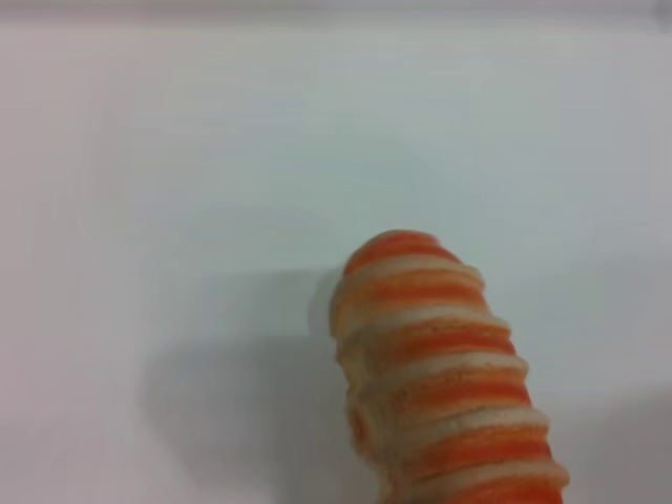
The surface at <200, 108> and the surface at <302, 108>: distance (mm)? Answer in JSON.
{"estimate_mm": 52}

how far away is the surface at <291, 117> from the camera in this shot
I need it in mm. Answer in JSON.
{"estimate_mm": 325}

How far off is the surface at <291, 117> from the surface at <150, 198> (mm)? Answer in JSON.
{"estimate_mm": 82}

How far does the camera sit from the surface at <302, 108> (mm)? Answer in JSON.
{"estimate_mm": 329}

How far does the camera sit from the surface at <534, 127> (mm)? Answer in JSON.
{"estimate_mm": 337}

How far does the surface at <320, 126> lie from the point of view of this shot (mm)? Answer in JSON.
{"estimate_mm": 324}

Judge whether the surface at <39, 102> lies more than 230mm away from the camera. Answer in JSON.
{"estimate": true}

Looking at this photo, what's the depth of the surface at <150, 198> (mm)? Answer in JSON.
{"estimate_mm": 297}

